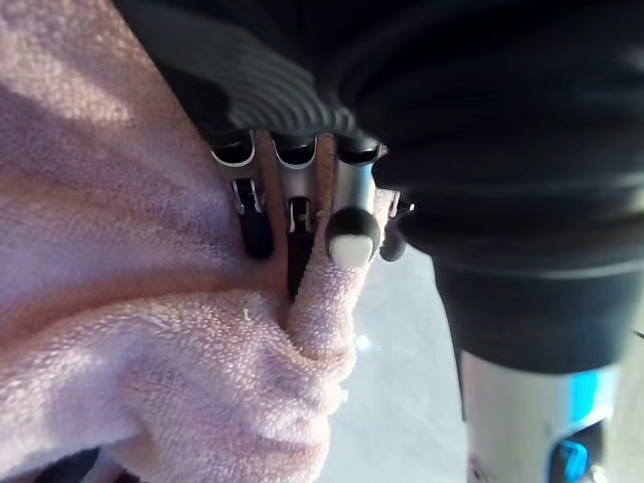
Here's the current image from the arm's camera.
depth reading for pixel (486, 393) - 65 mm
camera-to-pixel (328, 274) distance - 89 mm
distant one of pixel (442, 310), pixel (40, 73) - pixel (442, 310)
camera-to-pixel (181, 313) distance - 77 mm
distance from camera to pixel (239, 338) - 80 mm
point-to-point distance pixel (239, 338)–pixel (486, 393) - 60 mm
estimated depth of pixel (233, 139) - 87 mm
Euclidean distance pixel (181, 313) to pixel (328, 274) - 40 mm
